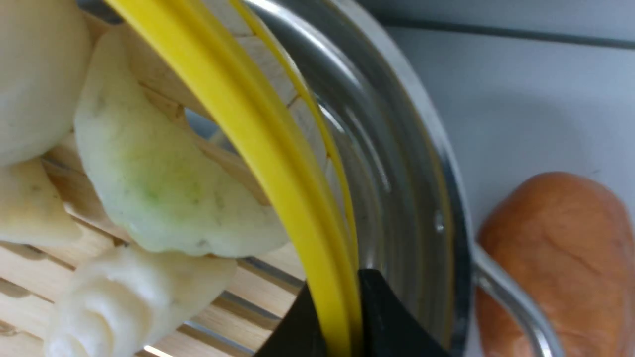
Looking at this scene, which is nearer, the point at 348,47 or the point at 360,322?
the point at 360,322

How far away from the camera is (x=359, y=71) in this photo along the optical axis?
0.554ft

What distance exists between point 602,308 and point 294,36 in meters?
0.150

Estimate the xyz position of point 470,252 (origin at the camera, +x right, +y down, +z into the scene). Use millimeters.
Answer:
(50, 23, 157)

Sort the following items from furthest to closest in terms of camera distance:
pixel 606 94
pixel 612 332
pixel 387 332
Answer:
pixel 606 94
pixel 612 332
pixel 387 332

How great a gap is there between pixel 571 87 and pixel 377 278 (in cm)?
17.2

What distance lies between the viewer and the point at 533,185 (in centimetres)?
18.7

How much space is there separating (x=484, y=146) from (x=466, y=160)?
1.2cm

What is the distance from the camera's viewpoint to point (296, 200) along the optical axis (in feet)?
0.223

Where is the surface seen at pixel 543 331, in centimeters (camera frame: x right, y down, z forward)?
(7.3, 4.9, 15.2)

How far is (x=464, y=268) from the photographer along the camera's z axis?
0.158m

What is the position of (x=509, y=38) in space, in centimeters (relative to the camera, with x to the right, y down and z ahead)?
(9.2, -7.5, 22.8)

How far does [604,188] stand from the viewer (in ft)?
0.586

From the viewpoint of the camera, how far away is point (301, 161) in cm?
6.7

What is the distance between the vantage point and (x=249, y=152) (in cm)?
6.4

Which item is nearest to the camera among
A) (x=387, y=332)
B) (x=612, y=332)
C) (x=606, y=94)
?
(x=387, y=332)

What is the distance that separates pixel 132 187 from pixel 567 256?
0.146m

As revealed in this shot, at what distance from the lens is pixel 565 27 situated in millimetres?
217

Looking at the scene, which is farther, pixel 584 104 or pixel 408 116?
pixel 584 104

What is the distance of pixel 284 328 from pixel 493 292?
97 mm

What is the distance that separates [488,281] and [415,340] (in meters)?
0.084

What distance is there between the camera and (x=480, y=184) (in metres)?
0.228

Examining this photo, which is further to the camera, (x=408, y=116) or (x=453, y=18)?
(x=453, y=18)
